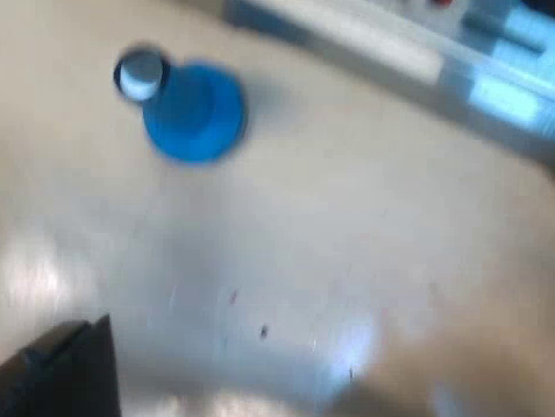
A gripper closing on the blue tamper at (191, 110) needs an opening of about 2.0 in.
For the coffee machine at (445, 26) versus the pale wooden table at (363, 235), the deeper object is the pale wooden table.
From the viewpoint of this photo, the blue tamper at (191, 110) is 12.9 in away.
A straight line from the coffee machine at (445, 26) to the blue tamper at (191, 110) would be 4.8 in long.
